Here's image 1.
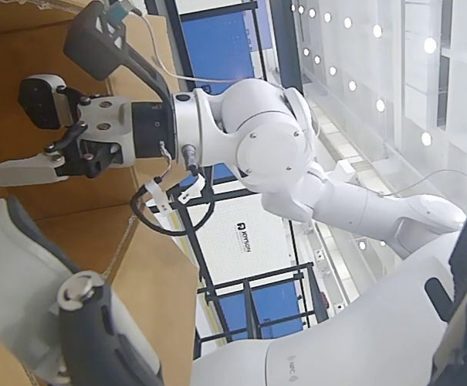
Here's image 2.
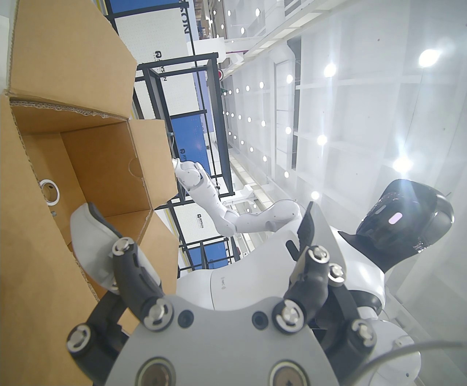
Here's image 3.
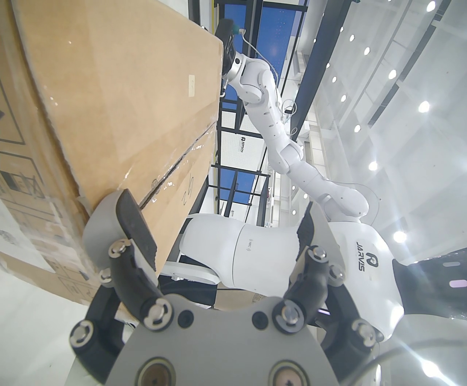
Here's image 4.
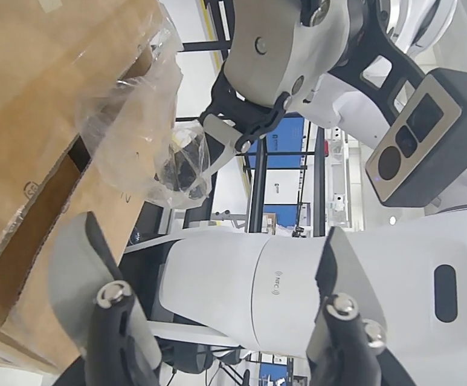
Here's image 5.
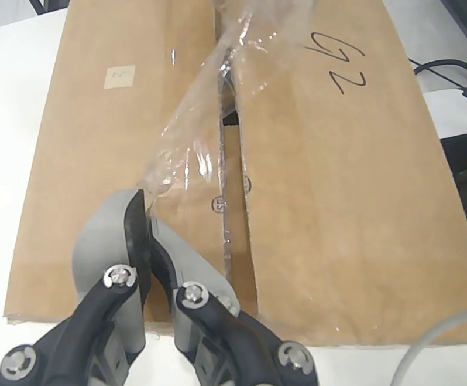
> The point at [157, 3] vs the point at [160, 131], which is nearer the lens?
The point at [160, 131] is nearer the lens.
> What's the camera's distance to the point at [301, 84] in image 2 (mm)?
About 5444 mm.
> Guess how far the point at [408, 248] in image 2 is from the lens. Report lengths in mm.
Roughly 426 mm from the viewpoint.
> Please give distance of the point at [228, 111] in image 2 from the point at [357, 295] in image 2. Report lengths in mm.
Somewhere around 9334 mm.
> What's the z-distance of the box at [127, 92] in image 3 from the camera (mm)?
Estimated at 94 mm.
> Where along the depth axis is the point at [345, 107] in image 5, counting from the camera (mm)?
Maybe 173 mm.
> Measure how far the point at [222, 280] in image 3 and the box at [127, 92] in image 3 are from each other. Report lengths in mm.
Somewhere around 562 mm.
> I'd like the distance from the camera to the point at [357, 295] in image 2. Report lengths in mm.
Roughly 368 mm from the viewpoint.
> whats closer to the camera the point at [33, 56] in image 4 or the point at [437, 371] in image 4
the point at [33, 56] in image 4
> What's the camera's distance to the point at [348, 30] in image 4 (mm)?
171 mm from the camera.
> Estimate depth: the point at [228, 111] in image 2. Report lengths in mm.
Close to 8589 mm.
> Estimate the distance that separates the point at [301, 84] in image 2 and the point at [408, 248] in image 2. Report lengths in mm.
My estimate is 6571 mm.
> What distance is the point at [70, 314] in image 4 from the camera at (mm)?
I'd say 73 mm.
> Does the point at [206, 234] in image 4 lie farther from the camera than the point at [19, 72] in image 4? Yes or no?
yes
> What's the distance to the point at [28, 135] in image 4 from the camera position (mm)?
Roughly 148 mm from the viewpoint.
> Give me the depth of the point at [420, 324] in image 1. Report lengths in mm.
Estimated at 443 mm.
